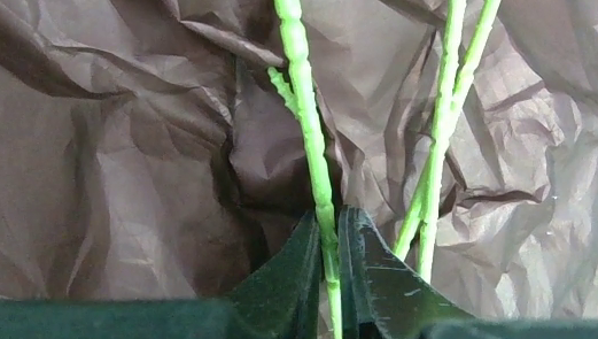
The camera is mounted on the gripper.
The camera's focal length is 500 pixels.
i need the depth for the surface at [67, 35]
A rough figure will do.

11 centimeters.

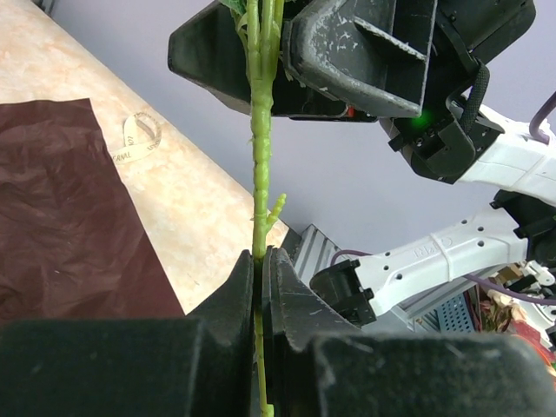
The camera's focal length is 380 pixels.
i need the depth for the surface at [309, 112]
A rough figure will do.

19 centimeters.

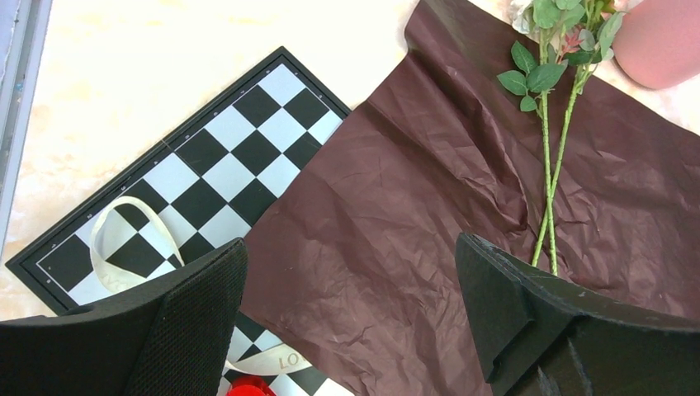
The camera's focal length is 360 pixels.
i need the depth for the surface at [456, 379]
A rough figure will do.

35 centimeters.

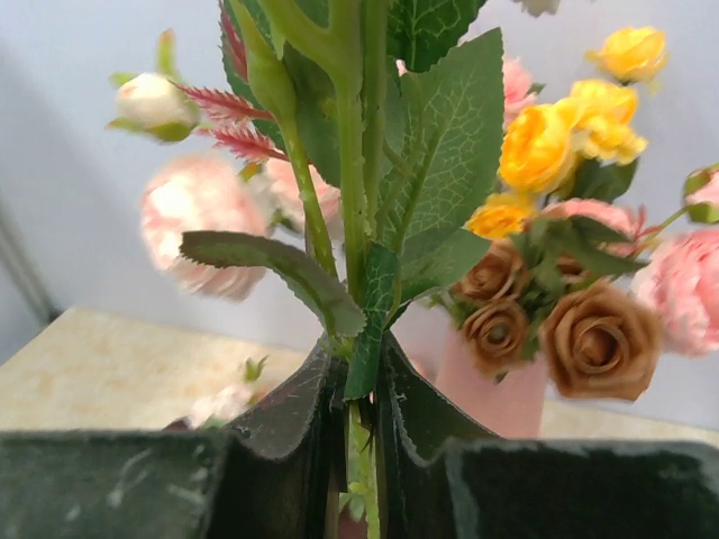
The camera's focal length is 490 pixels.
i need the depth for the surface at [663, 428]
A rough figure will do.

63 centimeters.

